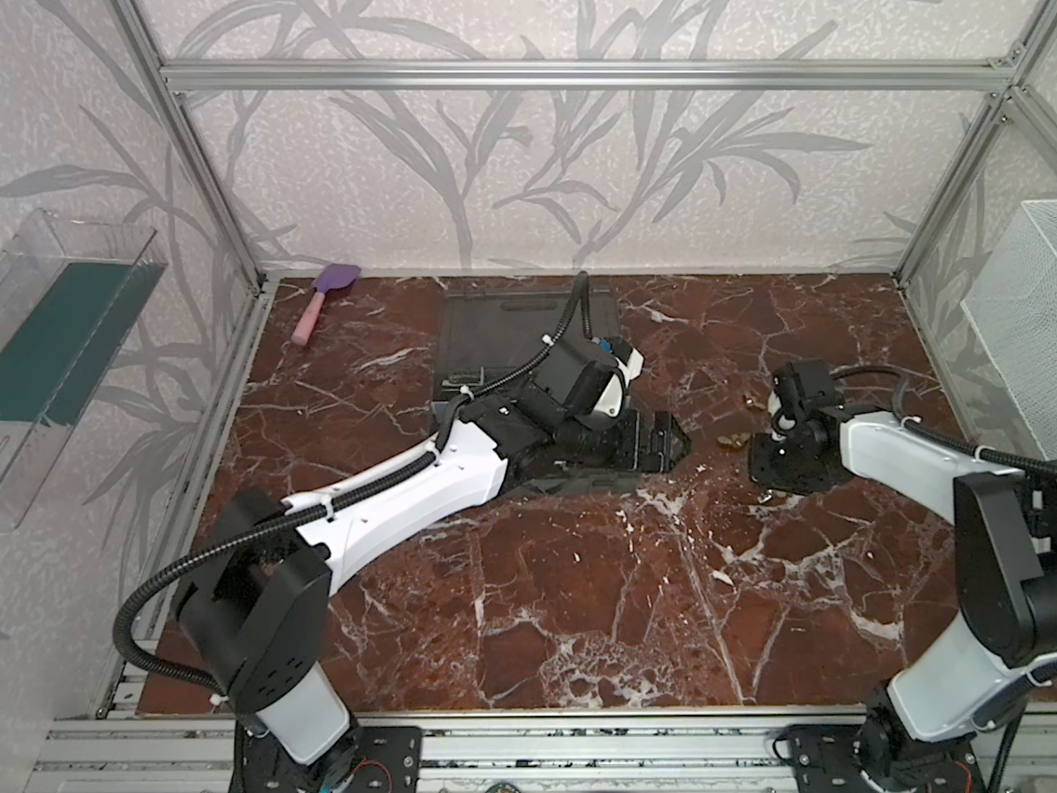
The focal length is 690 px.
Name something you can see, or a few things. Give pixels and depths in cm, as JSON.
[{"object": "purple pink brush", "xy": [335, 277], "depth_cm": 124.9}, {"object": "aluminium frame crossbar", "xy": [184, 76], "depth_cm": 96.2}]
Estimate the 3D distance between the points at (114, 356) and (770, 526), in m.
0.823
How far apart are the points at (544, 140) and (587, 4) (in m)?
0.218
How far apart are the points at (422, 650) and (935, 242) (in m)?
1.045
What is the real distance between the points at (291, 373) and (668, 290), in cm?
65.6
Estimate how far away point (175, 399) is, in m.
1.044
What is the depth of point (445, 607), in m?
0.870
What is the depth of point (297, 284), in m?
1.238
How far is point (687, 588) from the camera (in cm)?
88.5
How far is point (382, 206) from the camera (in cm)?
117.5
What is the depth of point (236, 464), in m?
0.999
